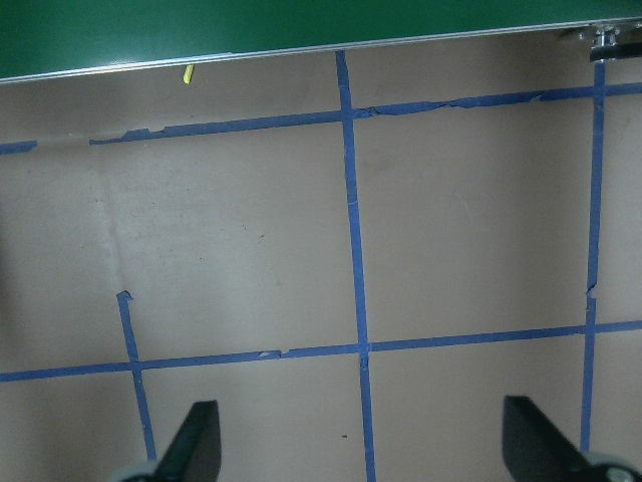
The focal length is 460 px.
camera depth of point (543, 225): 47 centimetres.
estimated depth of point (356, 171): 46 centimetres.
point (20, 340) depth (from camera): 50 centimetres.
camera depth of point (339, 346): 50 centimetres.
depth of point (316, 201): 46 centimetres.
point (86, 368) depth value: 51 centimetres.
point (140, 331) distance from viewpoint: 50 centimetres.
